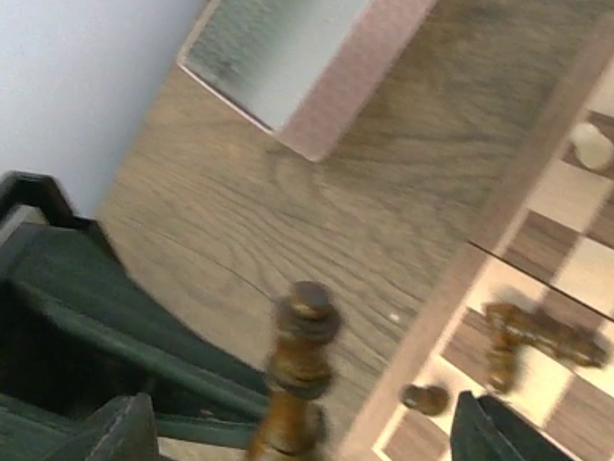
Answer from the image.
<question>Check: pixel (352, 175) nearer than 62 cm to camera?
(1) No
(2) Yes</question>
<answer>2</answer>
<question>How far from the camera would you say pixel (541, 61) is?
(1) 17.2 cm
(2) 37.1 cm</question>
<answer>2</answer>
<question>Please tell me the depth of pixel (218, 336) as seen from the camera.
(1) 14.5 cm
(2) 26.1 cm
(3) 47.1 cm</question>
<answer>3</answer>
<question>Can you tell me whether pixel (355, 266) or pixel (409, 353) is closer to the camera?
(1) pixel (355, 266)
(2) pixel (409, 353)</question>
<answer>2</answer>
